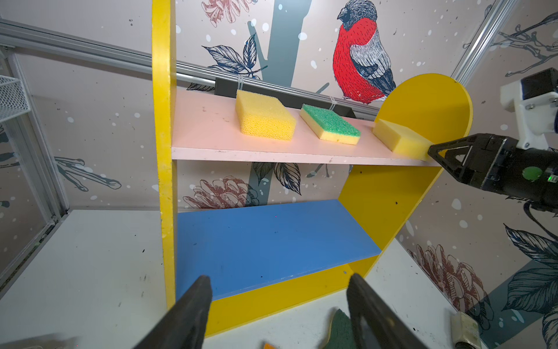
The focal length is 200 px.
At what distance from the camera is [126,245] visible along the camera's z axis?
0.518 metres

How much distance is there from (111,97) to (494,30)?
111.7 centimetres

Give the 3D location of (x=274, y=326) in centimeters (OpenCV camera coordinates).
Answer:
(-0.8, 33.5, 45.1)

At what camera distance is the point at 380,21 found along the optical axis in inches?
22.10

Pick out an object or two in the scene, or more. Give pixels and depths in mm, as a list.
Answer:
- blue board (271, 241): 459 mm

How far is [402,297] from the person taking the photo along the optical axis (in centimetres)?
59.1

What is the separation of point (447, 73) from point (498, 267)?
0.594 m

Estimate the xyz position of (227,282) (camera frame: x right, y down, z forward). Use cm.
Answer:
(-9.2, 19.3, 36.2)

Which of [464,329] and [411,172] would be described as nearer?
[411,172]

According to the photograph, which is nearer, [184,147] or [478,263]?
[184,147]

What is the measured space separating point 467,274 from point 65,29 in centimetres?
122.4

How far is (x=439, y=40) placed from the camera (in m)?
0.625

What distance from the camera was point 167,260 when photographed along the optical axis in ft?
0.820

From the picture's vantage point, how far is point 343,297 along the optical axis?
21.58 inches

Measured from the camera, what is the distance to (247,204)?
2.530ft

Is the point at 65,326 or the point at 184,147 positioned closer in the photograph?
the point at 184,147

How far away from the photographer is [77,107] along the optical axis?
0.480m

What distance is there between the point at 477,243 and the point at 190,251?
2.720 feet
